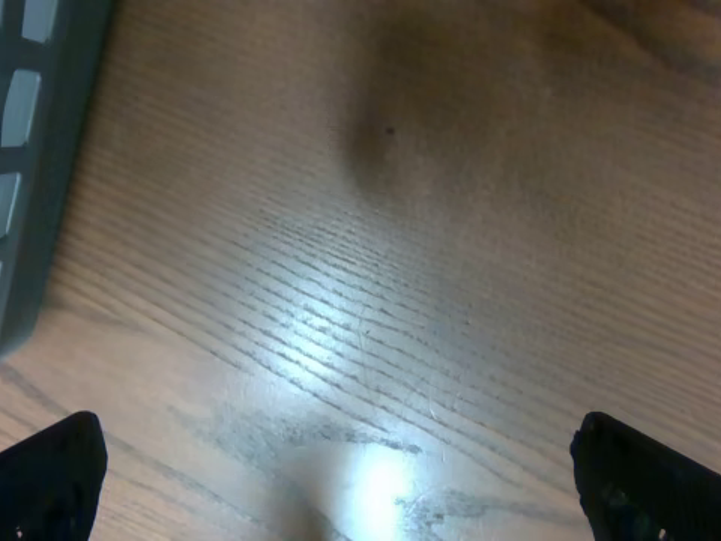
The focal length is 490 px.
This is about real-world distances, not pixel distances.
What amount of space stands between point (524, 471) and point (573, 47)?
0.581 ft

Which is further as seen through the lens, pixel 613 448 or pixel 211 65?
pixel 211 65

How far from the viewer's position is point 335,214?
8.15 inches

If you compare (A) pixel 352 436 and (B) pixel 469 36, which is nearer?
(B) pixel 469 36

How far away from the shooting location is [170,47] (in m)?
0.199

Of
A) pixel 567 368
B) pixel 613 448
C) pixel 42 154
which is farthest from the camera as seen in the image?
pixel 567 368

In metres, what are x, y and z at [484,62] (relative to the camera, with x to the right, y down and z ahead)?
(0.047, -0.079, 0.187)

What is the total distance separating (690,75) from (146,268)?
23.3 cm

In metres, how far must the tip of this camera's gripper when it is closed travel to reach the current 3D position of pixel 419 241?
0.123

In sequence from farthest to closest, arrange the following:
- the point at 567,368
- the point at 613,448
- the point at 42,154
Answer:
the point at 567,368
the point at 42,154
the point at 613,448

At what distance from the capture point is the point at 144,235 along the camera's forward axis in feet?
0.719

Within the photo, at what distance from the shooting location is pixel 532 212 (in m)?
0.198

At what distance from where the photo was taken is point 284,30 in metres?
0.193

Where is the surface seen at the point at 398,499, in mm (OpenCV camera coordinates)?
(18, 110, 234)

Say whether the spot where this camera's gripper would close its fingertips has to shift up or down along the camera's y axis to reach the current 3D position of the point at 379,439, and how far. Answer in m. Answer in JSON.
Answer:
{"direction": "down", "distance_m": 0.045}

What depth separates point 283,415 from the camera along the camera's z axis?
231 mm

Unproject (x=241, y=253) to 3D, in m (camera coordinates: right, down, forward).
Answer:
(-0.054, -0.008, 0.216)

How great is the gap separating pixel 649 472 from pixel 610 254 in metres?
0.141

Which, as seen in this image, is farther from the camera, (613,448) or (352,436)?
(352,436)

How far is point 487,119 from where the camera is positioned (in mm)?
192

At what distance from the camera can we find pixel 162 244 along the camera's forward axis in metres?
0.219

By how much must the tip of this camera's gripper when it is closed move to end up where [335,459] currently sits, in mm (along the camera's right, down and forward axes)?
(-6, 57, 138)

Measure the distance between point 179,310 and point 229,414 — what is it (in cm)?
5.6

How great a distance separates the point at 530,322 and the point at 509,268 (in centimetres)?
2.5

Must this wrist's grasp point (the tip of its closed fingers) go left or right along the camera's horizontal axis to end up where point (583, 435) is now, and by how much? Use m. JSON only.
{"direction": "right", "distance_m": 0.047}

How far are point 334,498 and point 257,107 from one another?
18.6cm

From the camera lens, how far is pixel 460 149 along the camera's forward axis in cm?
19.5
